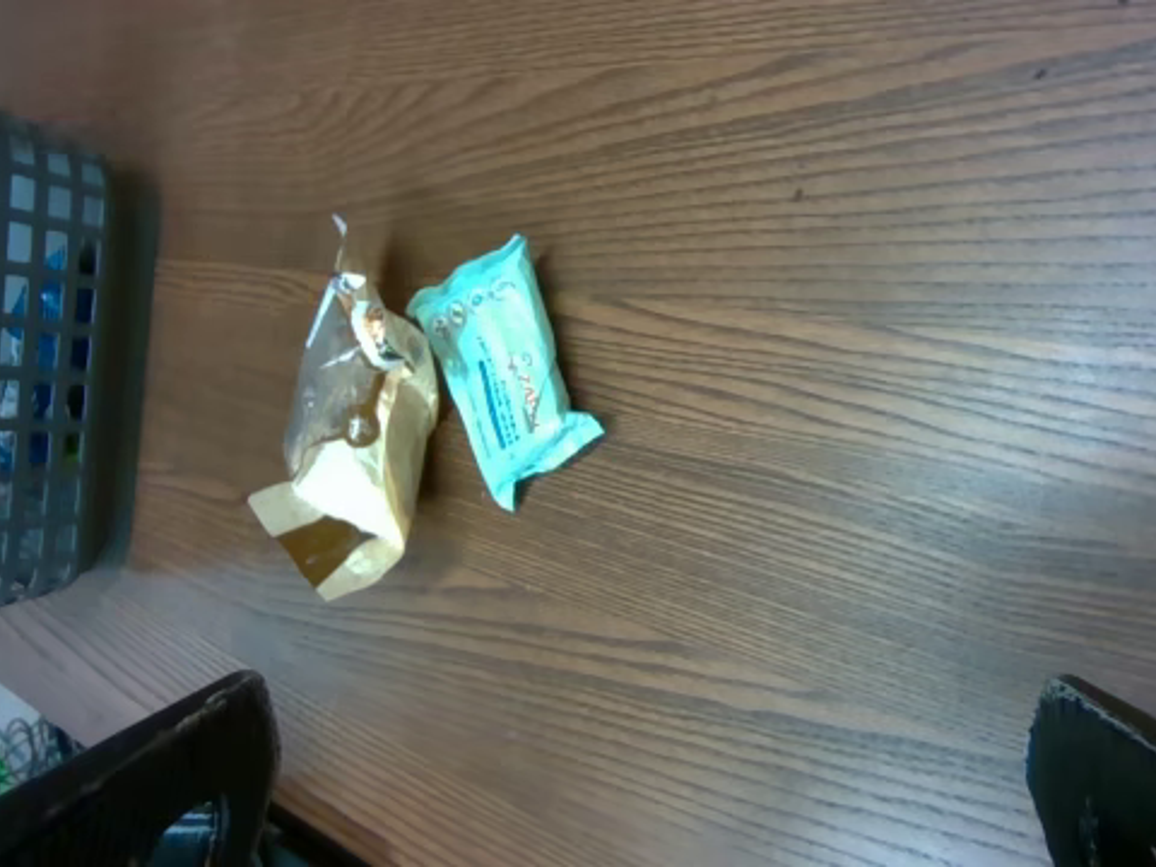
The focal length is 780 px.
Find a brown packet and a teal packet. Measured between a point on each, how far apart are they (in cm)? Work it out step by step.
Brown packet: pixel (335, 514), depth ≈ 41.3 cm
Teal packet: pixel (480, 314), depth ≈ 40.9 cm
Difference across the image ≈ 13.1 cm
Depth difference = 41.3 - 40.9 = 0.4 cm
Distance = √(difference across the image² + depth difference²) = √(13.1² + 0.4²) = 13.1 cm
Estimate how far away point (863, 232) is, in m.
0.342
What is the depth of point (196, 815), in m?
0.080
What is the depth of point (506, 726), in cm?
43.8
